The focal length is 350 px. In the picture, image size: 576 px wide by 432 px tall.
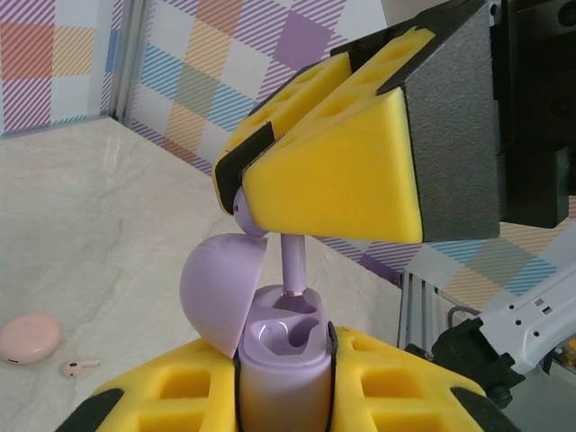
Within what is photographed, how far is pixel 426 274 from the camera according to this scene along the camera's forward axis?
2.430 feet

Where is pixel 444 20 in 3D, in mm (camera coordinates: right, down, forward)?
(39, -48, 86)

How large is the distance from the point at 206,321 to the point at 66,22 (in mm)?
733

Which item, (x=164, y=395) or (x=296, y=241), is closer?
(x=164, y=395)

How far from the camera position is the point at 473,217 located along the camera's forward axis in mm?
88

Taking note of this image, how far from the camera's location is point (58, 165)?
56.9 centimetres

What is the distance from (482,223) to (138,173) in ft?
2.093

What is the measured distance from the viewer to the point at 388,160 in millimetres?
72

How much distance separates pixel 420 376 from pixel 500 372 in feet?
1.291

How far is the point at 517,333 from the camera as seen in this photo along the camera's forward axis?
378 mm

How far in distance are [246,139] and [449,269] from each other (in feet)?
2.383

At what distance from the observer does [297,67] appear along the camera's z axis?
0.663 m

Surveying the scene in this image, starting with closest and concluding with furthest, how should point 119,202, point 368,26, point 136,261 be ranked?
point 136,261 → point 119,202 → point 368,26

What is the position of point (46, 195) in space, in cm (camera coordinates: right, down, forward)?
(-34.2, -3.1, 50.6)

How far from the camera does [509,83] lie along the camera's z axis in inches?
3.82

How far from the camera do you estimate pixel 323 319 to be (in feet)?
0.273

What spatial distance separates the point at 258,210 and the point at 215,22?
0.718 metres

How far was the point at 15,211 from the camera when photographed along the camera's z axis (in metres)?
0.462

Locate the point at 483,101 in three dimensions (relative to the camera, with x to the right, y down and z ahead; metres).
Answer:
(0.048, -0.028, 0.083)

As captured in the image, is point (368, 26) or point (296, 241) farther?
point (368, 26)

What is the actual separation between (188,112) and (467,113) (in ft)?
2.526

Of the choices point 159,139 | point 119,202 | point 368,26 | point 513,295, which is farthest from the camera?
point 159,139

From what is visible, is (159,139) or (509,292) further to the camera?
(159,139)
